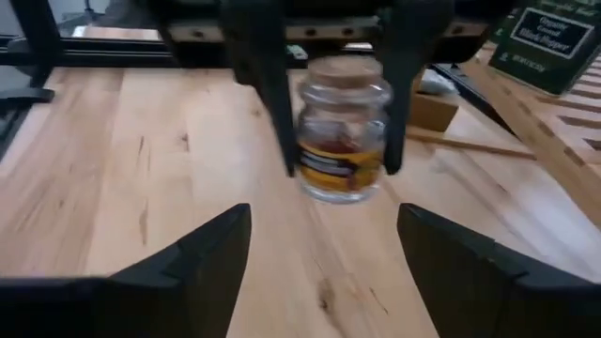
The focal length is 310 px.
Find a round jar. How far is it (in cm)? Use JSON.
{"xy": [345, 92], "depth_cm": 12.7}
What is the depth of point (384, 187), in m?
0.38
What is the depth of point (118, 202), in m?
0.30
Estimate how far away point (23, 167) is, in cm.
31.3
